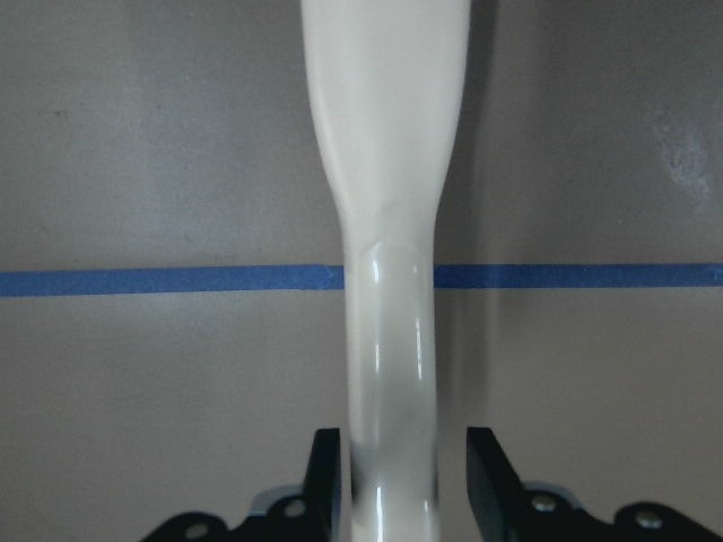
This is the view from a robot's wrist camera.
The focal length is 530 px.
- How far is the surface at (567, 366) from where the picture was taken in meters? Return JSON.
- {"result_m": 0.217}
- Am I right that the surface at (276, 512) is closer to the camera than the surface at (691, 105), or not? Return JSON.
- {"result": true}
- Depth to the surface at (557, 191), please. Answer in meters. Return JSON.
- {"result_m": 0.188}
